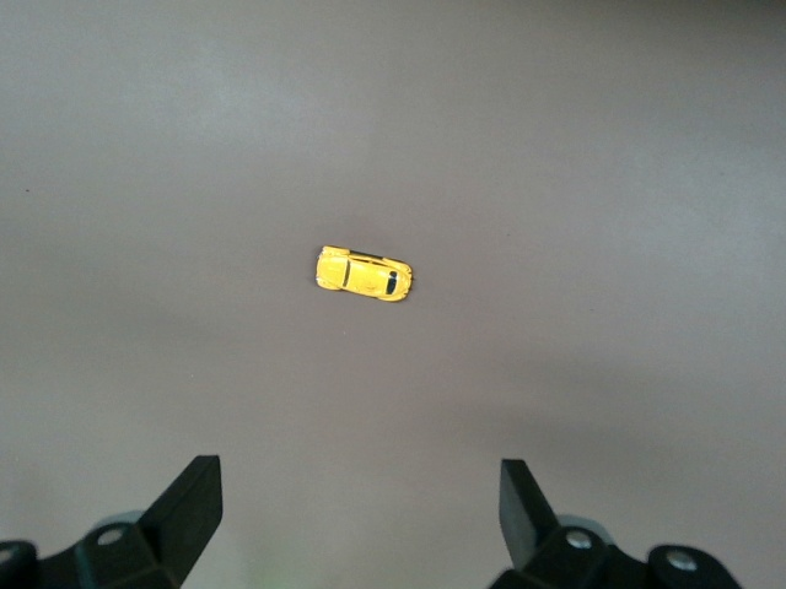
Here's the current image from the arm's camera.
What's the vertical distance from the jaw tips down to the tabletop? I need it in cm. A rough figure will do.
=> 39 centimetres
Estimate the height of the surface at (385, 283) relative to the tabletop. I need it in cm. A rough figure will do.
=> 4 centimetres
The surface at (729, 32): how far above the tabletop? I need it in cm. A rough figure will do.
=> 0 centimetres
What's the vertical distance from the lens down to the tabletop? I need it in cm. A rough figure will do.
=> 54 centimetres
